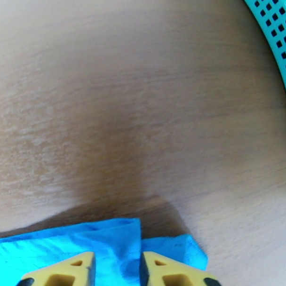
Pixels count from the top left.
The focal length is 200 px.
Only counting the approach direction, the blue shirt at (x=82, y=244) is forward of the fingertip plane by 1.7 centimeters.
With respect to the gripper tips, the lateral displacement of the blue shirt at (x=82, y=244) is 2.8 centimeters left.
